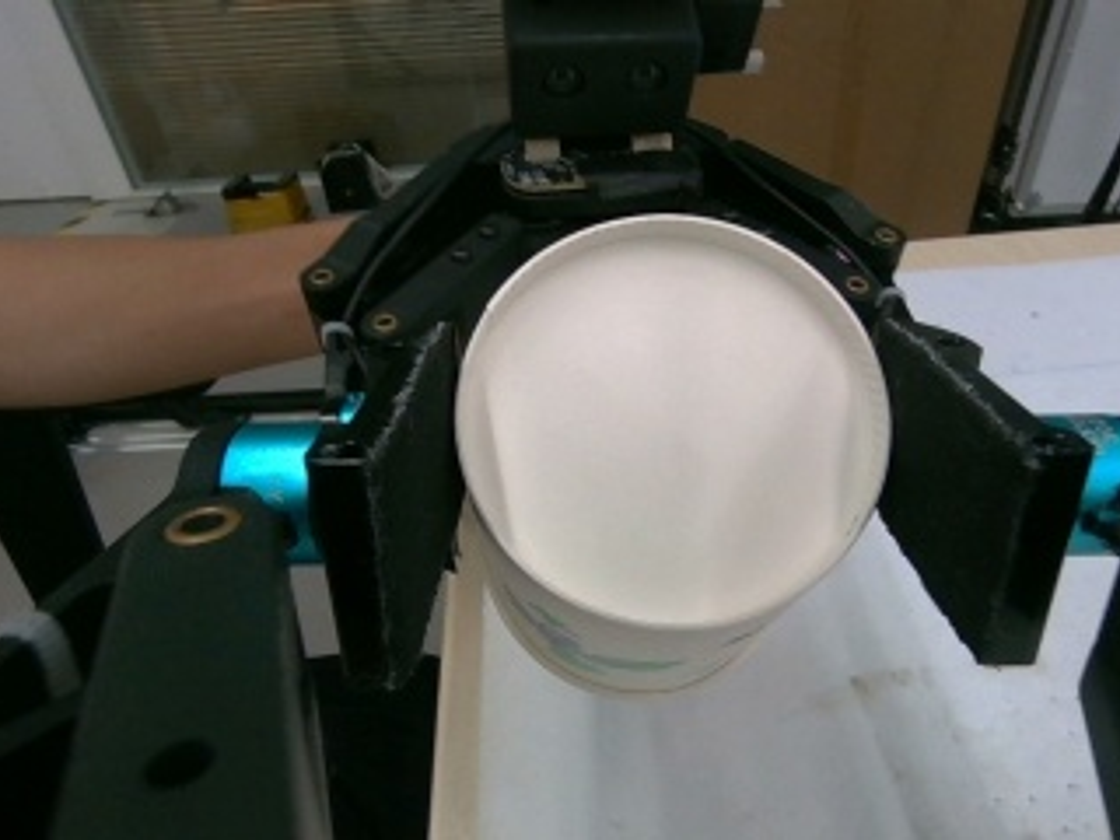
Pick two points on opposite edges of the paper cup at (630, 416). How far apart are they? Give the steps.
True size ≈ 5.3 cm
Edges: (508, 285), (797, 595)
Size in pixels = √((797 - 508)² + (595 - 285)²) = 424 px
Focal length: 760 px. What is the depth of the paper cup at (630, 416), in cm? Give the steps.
Distance from the camera = focal length × true size / size in pixels = 760 × 5.3 / 424 = 9.5 cm
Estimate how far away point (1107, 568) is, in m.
0.320
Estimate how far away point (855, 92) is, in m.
1.814
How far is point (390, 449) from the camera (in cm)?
7.7
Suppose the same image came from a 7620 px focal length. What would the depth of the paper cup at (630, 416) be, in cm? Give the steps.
Distance from the camera = focal length × true size / size in pixels = 7620 × 5.3 / 424 = 95.2 cm
